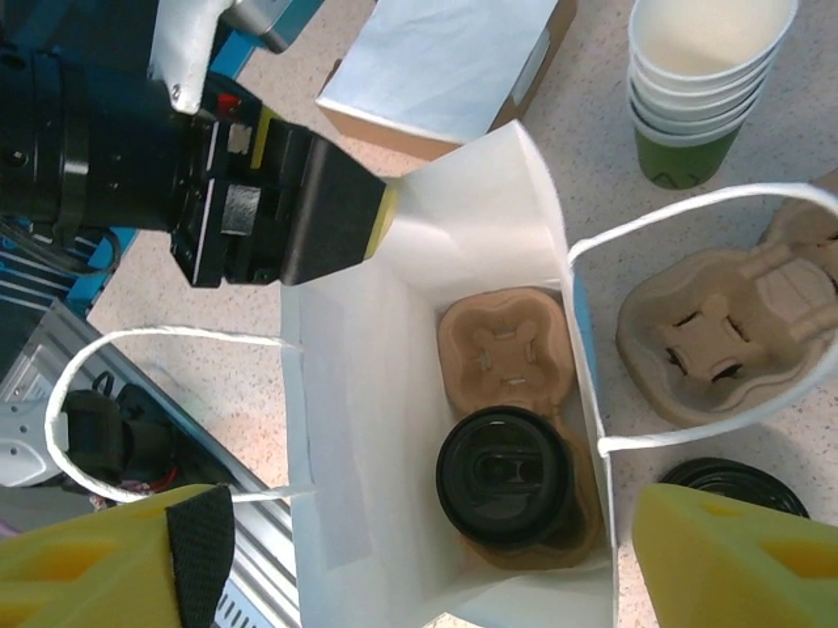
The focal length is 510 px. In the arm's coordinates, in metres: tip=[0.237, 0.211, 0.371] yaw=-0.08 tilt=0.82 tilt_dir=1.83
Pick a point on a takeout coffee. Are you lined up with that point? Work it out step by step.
Takeout coffee: pixel (504, 476)
Where the gripper would land if lowered straight down: (563, 487)
Error right in the picture: about -0.036 m
Error up in the picture: about 0.007 m
Picture right, in the arm's axes = (cos(yaw), sin(yaw)) = (cos(-0.08), sin(-0.08)) = (0.997, -0.080)
Picture up, in the arm's axes = (-sin(yaw), cos(yaw)) = (0.080, 0.997)
Move = error right * picture right + error up * picture up = -0.036 * (0.997, -0.080) + 0.007 * (0.080, 0.997) = (-0.035, 0.010) m
New position = tip + move = (0.237, 0.211) + (-0.035, 0.010) = (0.202, 0.221) m
Length of the move = sqrt((-0.035)^2 + 0.010^2) = 0.036 m
Lined up (within 0.02 m)? 0.036 >= 0.02, so no
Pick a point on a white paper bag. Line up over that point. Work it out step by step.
White paper bag: pixel (354, 432)
Where the gripper would land if lowered straight down: (563, 487)
Error right in the picture: about -0.099 m
Error up in the picture: about 0.030 m
Picture right, in the arm's axes = (cos(yaw), sin(yaw)) = (cos(-0.08), sin(-0.08)) = (0.997, -0.080)
Picture up, in the arm's axes = (-sin(yaw), cos(yaw)) = (0.080, 0.997)
Move = error right * picture right + error up * picture up = -0.099 * (0.997, -0.080) + 0.030 * (0.080, 0.997) = (-0.096, 0.038) m
New position = tip + move = (0.237, 0.211) + (-0.096, 0.038) = (0.141, 0.249) m
Length of the move = sqrt((-0.096)^2 + 0.038^2) = 0.103 m
Lined up to begin with (within 0.02 m)? 0.103 >= 0.02, so no
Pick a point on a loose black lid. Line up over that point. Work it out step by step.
Loose black lid: pixel (733, 487)
Where the gripper would land if lowered straight down: (563, 487)
Error right in the picture: about 0.102 m
Error up in the picture: about -0.002 m
Picture right, in the arm's axes = (cos(yaw), sin(yaw)) = (cos(-0.08), sin(-0.08)) = (0.997, -0.080)
Picture up, in the arm's axes = (-sin(yaw), cos(yaw)) = (0.080, 0.997)
Move = error right * picture right + error up * picture up = 0.102 * (0.997, -0.080) + (-0.002) * (0.080, 0.997) = (0.102, -0.010) m
New position = tip + move = (0.237, 0.211) + (0.102, -0.010) = (0.339, 0.201) m
Length of the move = sqrt(0.102^2 + (-0.010)^2) = 0.102 m
Lined up to begin with (within 0.02 m)? 0.102 >= 0.02, so no
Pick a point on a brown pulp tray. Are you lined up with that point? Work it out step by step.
Brown pulp tray: pixel (511, 353)
Where the gripper would land if lowered straight down: (563, 487)
Error right in the picture: about -0.047 m
Error up in the picture: about 0.113 m
Picture right, in the arm's axes = (cos(yaw), sin(yaw)) = (cos(-0.08), sin(-0.08)) = (0.997, -0.080)
Picture up, in the arm's axes = (-sin(yaw), cos(yaw)) = (0.080, 0.997)
Move = error right * picture right + error up * picture up = -0.047 * (0.997, -0.080) + 0.113 * (0.080, 0.997) = (-0.038, 0.116) m
New position = tip + move = (0.237, 0.211) + (-0.038, 0.116) = (0.199, 0.327) m
Length of the move = sqrt((-0.038)^2 + 0.116^2) = 0.122 m
Lined up (within 0.02 m)? 0.122 >= 0.02, so no
